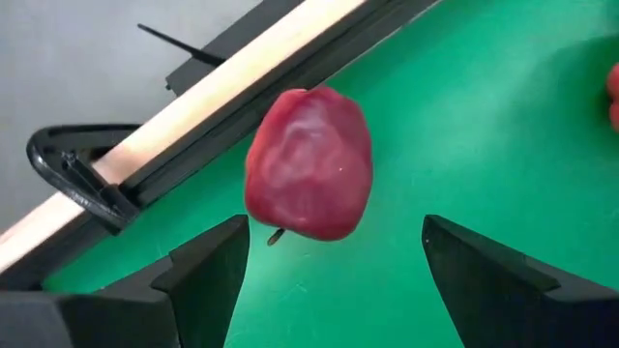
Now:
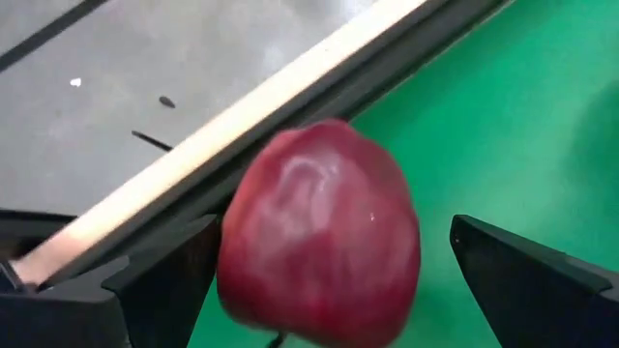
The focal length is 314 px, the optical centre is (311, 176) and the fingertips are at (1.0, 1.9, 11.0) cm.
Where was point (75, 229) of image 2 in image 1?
[134, 147]
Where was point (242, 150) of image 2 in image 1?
[253, 98]
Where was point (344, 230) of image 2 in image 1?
[322, 177]
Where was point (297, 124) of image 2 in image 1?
[293, 79]
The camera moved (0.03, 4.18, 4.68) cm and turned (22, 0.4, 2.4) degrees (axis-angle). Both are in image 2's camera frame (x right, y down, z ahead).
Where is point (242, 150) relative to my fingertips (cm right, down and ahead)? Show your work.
Match in image 1: (253, 98)
Lens distortion: small
With the camera's turn undone = (253, 98) rotated by (-22, -0.4, -2.4) degrees = (251, 223)
Shift in y = 223 - 150 = 73 px
Pixels from centre = 223 - 176 = 47 px
Depth = (focal length * move down - pixels from centre * move ahead) / shift = (314 * 4.18 - 47 * 4.68) / 73 = (1312.52 - 219.96) / 73 = 1092.56 / 73 = 15.0 cm
Right of the camera = (x - centre x) * depth / focal length = (242 - 311) * 15.0 / 314 = -3.3 cm
Down from the camera = (y - centre y) * depth / focal length = (150 - 176) * 15.0 / 314 = -1.2 cm
From the fingertips = (right, down, depth) - fingertips = (-3.3, -1.2, 15.0) - (1.0, 1.9, 11.0) = (-4.3, -3.1, 4.0) cm
Between the fingers? no
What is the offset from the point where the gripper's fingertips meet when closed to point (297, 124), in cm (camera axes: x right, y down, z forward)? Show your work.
Match in image 1: (293, 79)
Lens distortion: small
With the camera's turn undone = (293, 79) rotated by (-22, -0.4, -2.4) degrees = (290, 203)
Shift in y = 203 - 124 = 79 px
Pixels from centre = 203 - 176 = 27 px
Depth = (focal length * move down - pixels from centre * move ahead) / shift = (314 * 4.18 - 27 * 4.68) / 79 = (1312.52 - 126.36) / 79 = 1186.16 / 79 = 15.0 cm
Right of the camera = (x - centre x) * depth / focal length = (297 - 311) * 15.0 / 314 = -0.7 cm
Down from the camera = (y - centre y) * depth / focal length = (124 - 176) * 15.0 / 314 = -2.5 cm
From the fingertips = (right, down, depth) - fingertips = (-0.7, -2.5, 15.0) - (1.0, 1.9, 11.0) = (-1.7, -4.4, 4.0) cm
Between the fingers? no
